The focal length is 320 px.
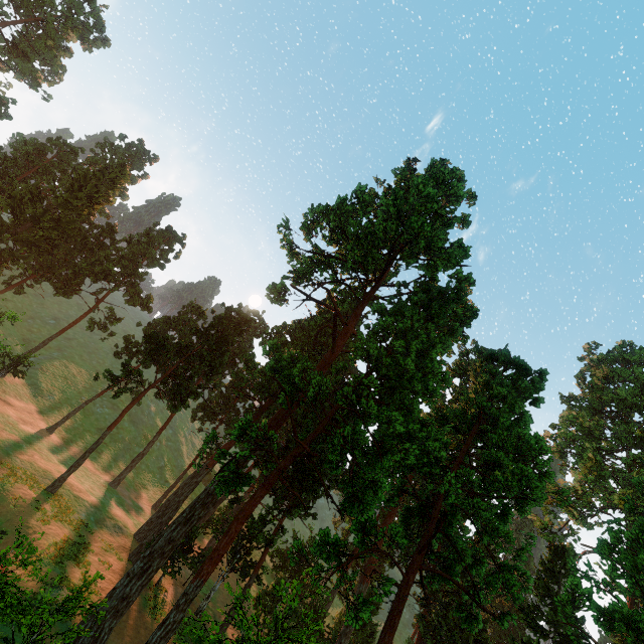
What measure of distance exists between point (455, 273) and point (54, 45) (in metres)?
85.5

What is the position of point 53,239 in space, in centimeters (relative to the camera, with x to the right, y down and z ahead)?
(-3675, -1124, 4412)

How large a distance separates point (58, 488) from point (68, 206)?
37591 mm

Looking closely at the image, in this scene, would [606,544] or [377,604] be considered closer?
[606,544]

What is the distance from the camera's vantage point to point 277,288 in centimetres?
3136

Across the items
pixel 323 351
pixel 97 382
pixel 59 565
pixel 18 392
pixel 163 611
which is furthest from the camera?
pixel 97 382

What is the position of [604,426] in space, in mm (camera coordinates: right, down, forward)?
(40760, 15040, 46500)

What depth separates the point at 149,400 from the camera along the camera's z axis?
68.9 meters

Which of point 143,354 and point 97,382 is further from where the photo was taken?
point 97,382

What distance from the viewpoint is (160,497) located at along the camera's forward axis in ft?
147

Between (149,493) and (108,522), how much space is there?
61.2 ft

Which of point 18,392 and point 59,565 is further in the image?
point 18,392

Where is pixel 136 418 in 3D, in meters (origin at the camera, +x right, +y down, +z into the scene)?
(-34.63, 17.92, 60.06)

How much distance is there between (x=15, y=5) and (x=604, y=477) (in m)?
116

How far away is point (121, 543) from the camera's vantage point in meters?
29.8

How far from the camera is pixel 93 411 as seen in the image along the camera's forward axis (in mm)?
52344

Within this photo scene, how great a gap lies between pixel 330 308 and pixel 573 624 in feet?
73.8

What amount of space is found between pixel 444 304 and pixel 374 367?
7.54 metres

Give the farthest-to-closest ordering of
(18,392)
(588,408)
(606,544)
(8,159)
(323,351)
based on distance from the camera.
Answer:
1. (588,408)
2. (8,159)
3. (18,392)
4. (323,351)
5. (606,544)

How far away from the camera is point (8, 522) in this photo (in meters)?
22.1

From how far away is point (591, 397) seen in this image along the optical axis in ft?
157

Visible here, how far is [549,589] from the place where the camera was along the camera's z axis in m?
31.2

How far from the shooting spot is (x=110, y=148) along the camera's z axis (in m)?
59.6
